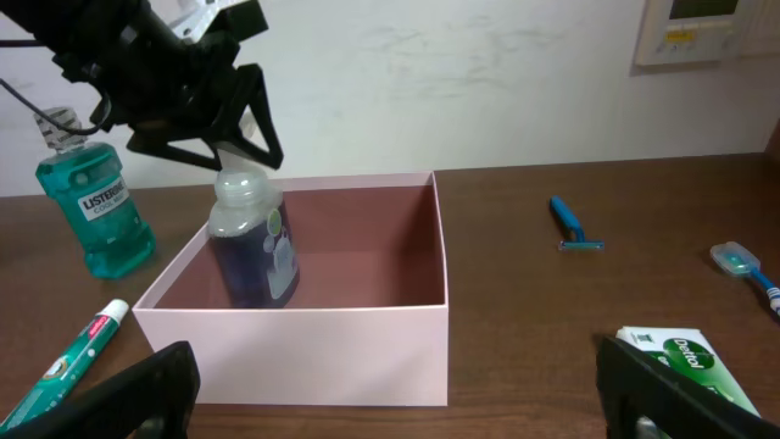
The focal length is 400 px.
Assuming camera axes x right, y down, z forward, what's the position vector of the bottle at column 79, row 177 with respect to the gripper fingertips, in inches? [-11.8, -2.9, 11.3]
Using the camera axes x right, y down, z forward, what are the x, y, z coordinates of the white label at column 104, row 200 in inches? [-11.4, -0.7, 15.8]
